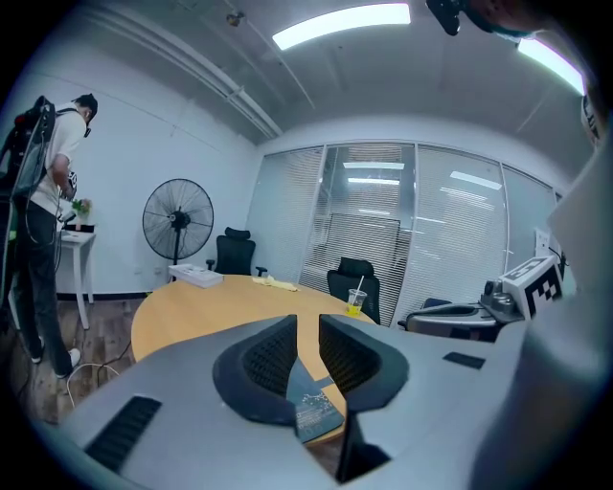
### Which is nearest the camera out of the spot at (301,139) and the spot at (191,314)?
The spot at (191,314)

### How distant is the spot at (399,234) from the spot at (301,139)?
1.89 metres

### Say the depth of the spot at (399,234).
1.27 metres

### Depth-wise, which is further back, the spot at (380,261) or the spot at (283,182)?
The spot at (283,182)

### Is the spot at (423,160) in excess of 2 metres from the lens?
No

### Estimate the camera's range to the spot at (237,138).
1.90 metres

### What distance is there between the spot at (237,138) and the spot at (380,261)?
2.72 metres

